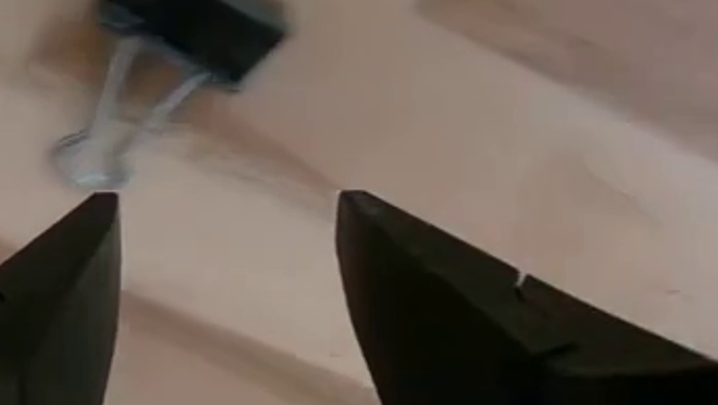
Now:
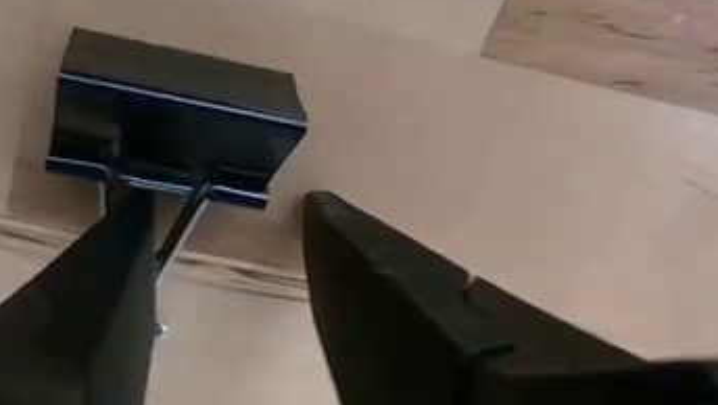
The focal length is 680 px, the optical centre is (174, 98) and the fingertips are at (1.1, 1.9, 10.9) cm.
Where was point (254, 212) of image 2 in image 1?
[226, 97]
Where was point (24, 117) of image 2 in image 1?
out of view
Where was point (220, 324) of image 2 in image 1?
[179, 190]
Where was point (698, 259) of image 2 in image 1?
[553, 216]
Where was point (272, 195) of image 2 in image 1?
[243, 88]
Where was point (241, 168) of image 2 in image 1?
[226, 61]
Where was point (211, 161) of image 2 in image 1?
[208, 52]
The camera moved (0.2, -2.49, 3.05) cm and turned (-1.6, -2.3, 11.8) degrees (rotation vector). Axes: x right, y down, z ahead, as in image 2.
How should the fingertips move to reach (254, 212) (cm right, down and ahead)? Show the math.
Same point in image 1: (226, 97)
Lens distortion: small
With the camera's turn undone = (226, 97) rotated by (1.6, 2.3, -11.8) degrees = (250, 65)
Disparity in y = 65 - 212 = -147 px
Pixels from centre = 65 - 98 = -33 px
Depth = (focal length * move down - pixels from centre * move ahead) / disparity = (680 * (-2.49) - (-33) * 3.05) / (-147) = (-1693.2 - (-100.65)) / (-147) = -1592.55 / (-147) = 10.8 cm
Right of the camera = (x - centre x) * depth / focal length = (254 - 174) * 10.8 / 680 = 1.3 cm
Down from the camera = (y - centre y) * depth / focal length = (212 - 98) * 10.8 / 680 = 1.8 cm
From the fingertips = (right, down, depth) - fingertips = (1.3, 1.8, 10.8) - (1.1, 1.9, 10.9) = (0.2, -0.1, -0.1) cm
Between the fingers? yes
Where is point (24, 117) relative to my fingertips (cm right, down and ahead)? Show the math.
Same point in image 1: out of view, so can't triangulate
Depth by eye ≈ 10.3 cm
Right of the camera = (x - centre x) * depth / focal length = (24 - 174) * 10.3 / 680 = -2.3 cm
Down from the camera = (y - centre y) * depth / focal length = (117 - 98) * 10.3 / 680 = 0.3 cm
From the fingertips = (right, down, depth) - fingertips = (-2.3, 0.3, 10.3) - (1.1, 1.9, 10.9) = (-3.4, -1.6, -0.6) cm
Between the fingers? maybe
